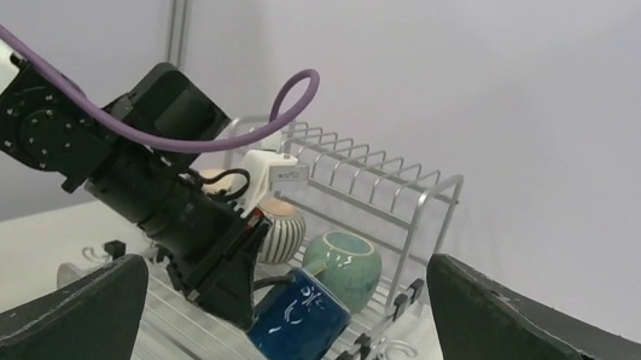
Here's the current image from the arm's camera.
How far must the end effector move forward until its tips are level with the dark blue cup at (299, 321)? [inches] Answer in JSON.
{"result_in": 5}
